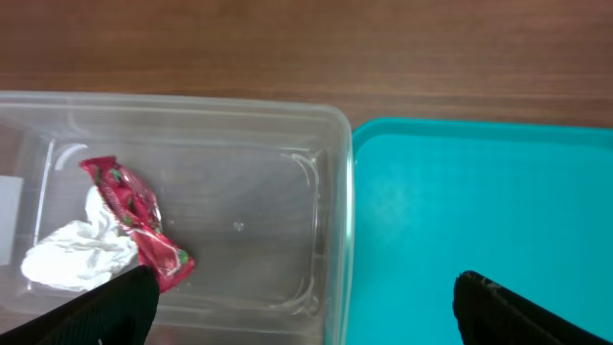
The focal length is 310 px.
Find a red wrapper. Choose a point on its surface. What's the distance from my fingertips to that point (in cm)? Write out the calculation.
Where the fingertips would meet: pixel (304, 284), depth ≈ 9.5 cm
Red wrapper: pixel (128, 195), depth ≈ 27.7 cm
Ahead = object depth - fingertip depth = 27.7 - 9.5 = 18.2 cm
Right of the fingertips ≈ -16.0 cm
Down from the fingertips ≈ -1.4 cm
Straight-line distance = √(ahead² + right² + down²) = √(18.2² + (-16.0)² + (-1.4)²) = 24.3 cm
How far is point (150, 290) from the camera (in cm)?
9.2
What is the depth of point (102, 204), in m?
0.28
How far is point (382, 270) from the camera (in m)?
0.30
